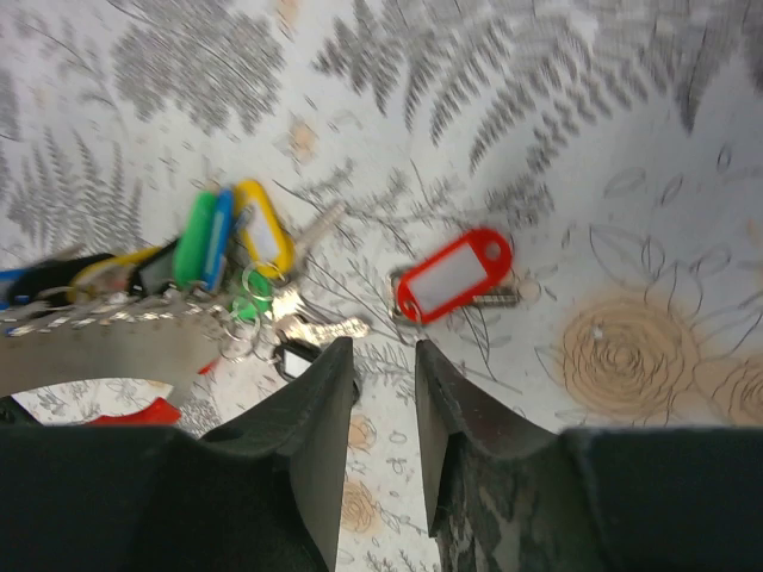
Suppose the red-tagged key seen at x=475, y=261 is pushed on its left side, camera view. Does it slide toward the yellow tag seen at x=268, y=244?
Options: no | yes
Answer: no
Knock the red-tagged key seen at x=475, y=261 into the yellow tag seen at x=268, y=244: which way does the yellow tag seen at x=268, y=244 go on camera, right or left?
Options: left | right
Answer: left
